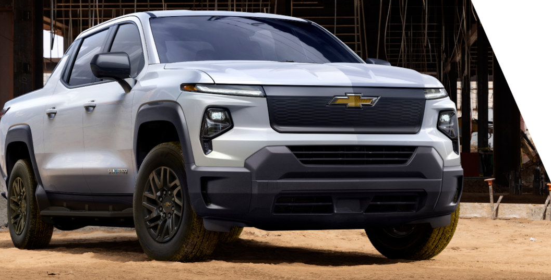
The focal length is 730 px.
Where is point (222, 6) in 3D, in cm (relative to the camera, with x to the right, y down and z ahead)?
(-174, -435, 2373)

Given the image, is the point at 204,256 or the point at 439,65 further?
the point at 439,65

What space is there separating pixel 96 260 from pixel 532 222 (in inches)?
299

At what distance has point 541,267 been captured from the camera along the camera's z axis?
19.3ft

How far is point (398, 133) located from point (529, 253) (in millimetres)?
3128

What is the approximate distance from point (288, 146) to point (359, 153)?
0.50 metres

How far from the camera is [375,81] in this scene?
16.3ft

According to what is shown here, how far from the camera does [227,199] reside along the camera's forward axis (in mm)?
4648

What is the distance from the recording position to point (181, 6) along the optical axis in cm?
2371

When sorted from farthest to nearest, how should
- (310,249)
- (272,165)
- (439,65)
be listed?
(439,65), (310,249), (272,165)

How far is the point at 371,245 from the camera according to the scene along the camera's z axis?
7661 mm

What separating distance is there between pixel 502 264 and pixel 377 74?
7.18 feet

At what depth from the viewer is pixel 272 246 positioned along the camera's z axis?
7.24m

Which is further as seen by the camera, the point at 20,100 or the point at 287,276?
the point at 20,100

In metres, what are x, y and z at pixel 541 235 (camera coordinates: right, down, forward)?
(3.31, 1.19, 9.11)

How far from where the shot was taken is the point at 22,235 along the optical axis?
7163 mm

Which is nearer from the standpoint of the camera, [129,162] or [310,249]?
[129,162]

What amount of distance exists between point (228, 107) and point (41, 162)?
9.38 feet

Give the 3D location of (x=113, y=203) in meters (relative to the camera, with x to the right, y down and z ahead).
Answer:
(-1.30, 0.51, 5.85)

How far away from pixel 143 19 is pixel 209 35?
1.85 ft

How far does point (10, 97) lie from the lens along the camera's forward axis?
793 inches

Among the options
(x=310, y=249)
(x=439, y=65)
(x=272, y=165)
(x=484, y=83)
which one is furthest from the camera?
(x=439, y=65)

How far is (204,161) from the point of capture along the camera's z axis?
4.64 meters
